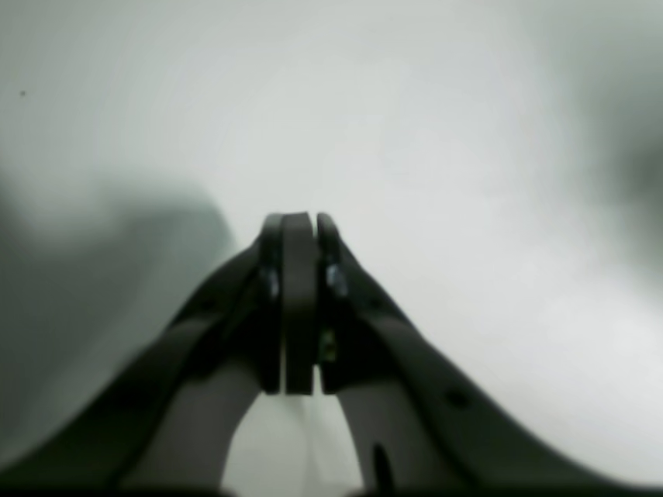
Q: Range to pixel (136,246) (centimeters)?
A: Pixel (136,246) sits about 15.8 cm away.
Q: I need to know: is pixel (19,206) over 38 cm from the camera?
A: No.
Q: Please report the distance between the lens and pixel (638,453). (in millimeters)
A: 148 mm or so.
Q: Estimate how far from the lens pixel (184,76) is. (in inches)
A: It's roughly 6.2 in from the lens.
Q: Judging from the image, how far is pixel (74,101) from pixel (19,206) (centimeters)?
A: 4.9 cm
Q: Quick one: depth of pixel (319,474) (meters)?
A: Roughly 0.156 m from the viewpoint.
